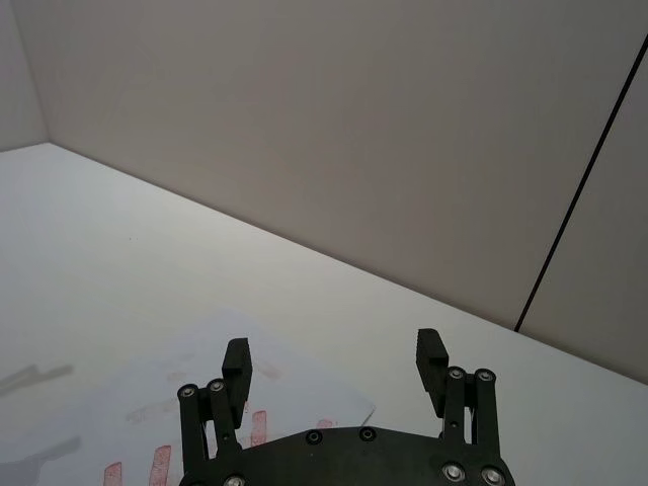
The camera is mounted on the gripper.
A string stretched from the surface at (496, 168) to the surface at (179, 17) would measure 454 millimeters.
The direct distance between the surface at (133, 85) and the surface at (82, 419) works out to 526 millimeters.
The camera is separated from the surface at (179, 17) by 535 millimeters.
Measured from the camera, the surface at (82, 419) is 334 millimeters away.
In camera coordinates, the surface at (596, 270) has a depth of 380 millimeters.
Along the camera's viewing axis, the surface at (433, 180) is 435 millimeters out.
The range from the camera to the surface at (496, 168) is 392 millimeters.
